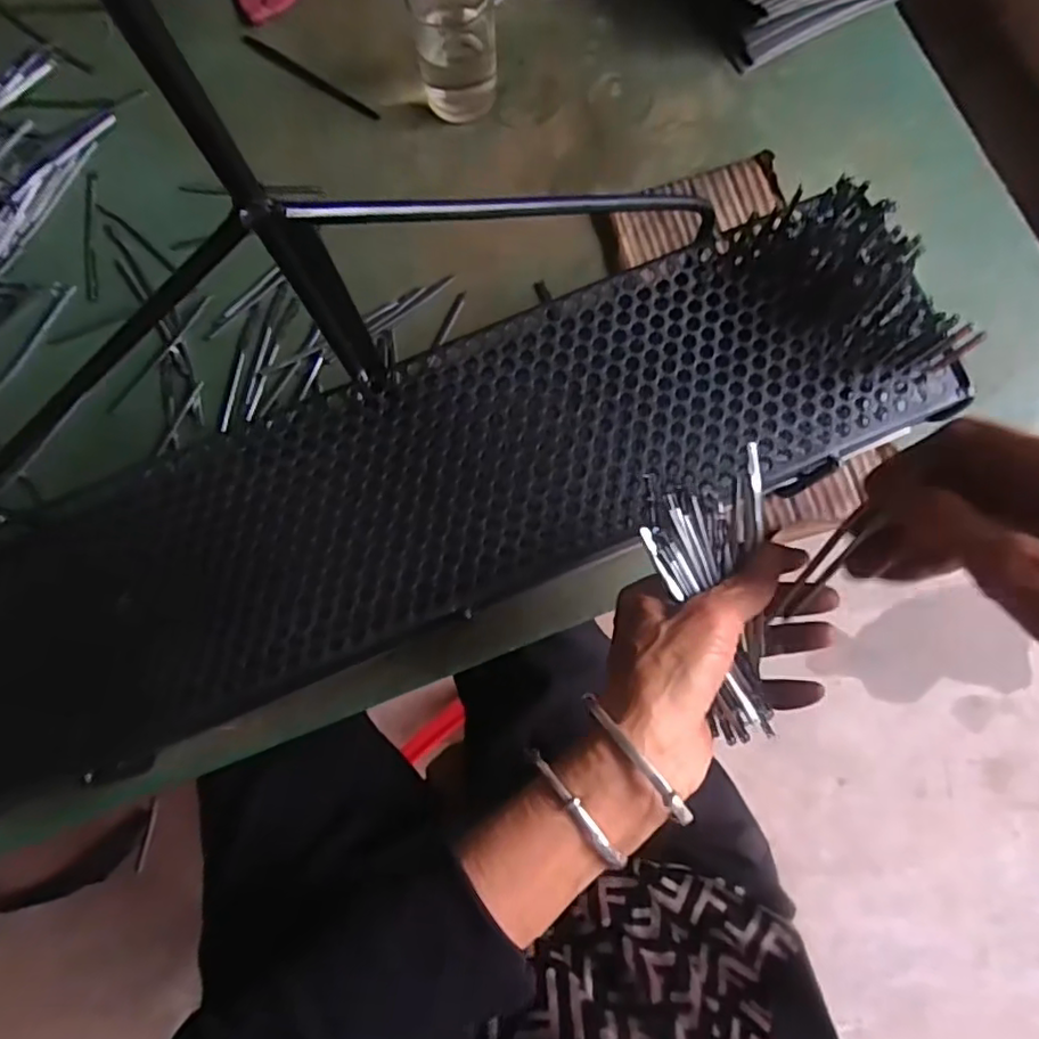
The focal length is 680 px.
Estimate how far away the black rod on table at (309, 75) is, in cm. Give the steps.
Opposite edges: (241, 36), (378, 120)
Physical size ≈ 11.7 cm
Apparent size = √((378 − 241)² + (120 − 36)²) = 161 px
Distance from the camera = focal length × physical size / apparent size = 680 × 11.7 / 161 = 49.4 cm
